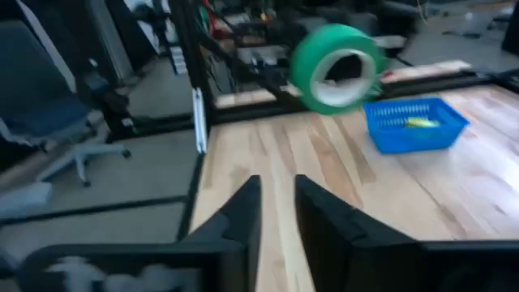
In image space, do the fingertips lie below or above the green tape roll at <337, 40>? below
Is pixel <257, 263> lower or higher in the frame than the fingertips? lower
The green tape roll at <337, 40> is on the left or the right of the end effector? right
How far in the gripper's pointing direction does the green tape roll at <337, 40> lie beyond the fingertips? 12.5 cm
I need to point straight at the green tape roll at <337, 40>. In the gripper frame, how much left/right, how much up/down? right 5.0 cm and up 5.9 cm
